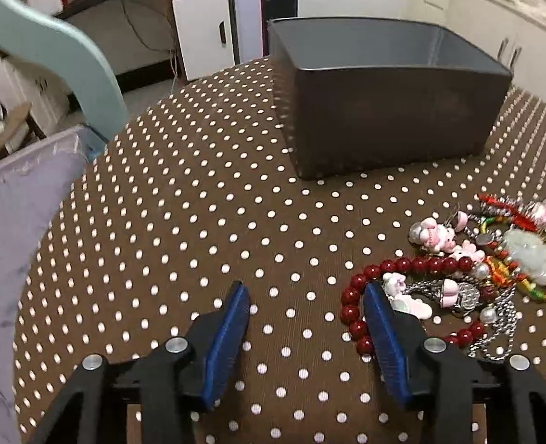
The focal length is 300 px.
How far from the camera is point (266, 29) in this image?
133.9 cm

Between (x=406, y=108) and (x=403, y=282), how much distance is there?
0.287 feet

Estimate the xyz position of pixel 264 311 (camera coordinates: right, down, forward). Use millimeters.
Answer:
(-4, 38, 124)

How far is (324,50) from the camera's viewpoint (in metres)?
0.189

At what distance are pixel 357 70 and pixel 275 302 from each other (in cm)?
10.7

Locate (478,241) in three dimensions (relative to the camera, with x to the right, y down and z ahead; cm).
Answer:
(10.4, 1.1, 12.6)

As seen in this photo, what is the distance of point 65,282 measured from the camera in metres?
0.138

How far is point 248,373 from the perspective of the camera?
108 mm

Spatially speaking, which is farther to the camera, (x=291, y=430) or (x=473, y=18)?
(x=473, y=18)

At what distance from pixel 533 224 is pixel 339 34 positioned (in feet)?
0.599

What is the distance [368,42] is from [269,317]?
0.652 feet

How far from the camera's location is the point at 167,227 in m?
0.155

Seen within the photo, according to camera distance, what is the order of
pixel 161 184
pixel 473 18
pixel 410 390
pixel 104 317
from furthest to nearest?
pixel 473 18, pixel 161 184, pixel 104 317, pixel 410 390

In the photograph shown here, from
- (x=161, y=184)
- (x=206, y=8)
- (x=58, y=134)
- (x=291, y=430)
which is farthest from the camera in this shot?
(x=206, y=8)

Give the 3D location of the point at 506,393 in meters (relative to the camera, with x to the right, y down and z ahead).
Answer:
(0.056, 0.043, 0.047)

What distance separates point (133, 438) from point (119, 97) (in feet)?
2.184

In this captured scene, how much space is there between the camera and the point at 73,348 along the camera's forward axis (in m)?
0.115

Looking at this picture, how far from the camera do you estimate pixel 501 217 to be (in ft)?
0.443

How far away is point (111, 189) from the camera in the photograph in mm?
177

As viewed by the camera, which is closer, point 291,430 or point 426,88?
point 291,430

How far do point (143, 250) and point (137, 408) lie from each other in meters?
0.080

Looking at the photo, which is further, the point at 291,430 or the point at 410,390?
the point at 291,430

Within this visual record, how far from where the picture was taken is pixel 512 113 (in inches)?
8.31
